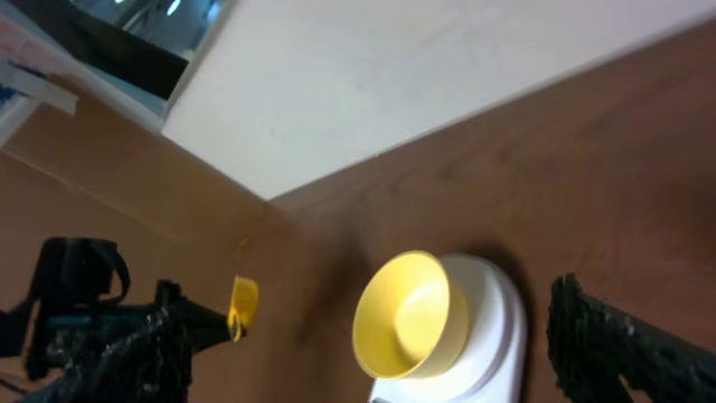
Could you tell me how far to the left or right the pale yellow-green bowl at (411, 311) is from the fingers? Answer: 5.8 cm right
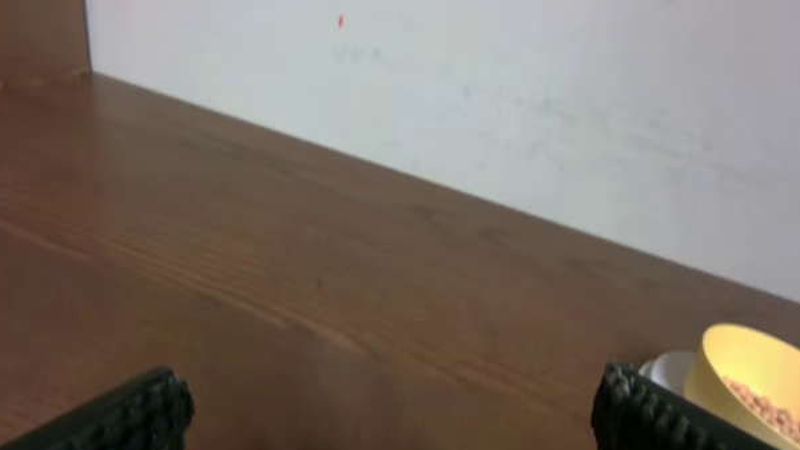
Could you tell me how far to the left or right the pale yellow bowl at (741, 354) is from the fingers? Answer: 26.5 cm right
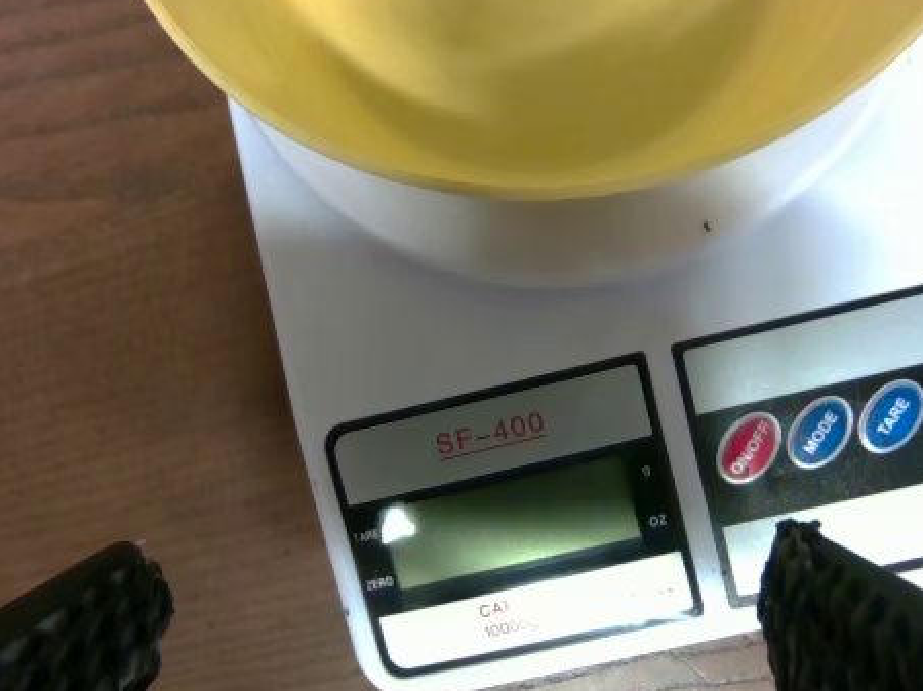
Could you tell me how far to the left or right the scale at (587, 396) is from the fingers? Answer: 2.7 cm right
